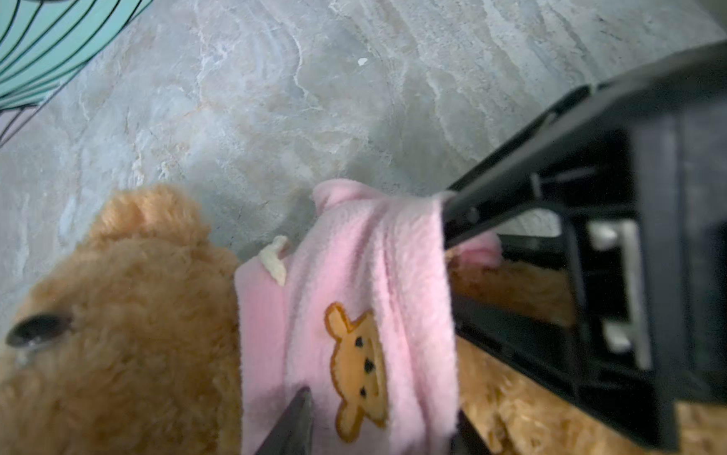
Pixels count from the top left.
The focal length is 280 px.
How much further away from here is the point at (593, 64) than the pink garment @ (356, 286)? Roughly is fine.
128 mm.
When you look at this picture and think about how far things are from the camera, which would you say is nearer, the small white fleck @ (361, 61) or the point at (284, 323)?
The point at (284, 323).
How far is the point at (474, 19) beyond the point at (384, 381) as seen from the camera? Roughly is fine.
170 mm.
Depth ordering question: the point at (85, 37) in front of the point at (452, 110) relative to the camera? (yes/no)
No.
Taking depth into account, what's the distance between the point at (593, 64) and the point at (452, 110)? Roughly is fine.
109 mm.
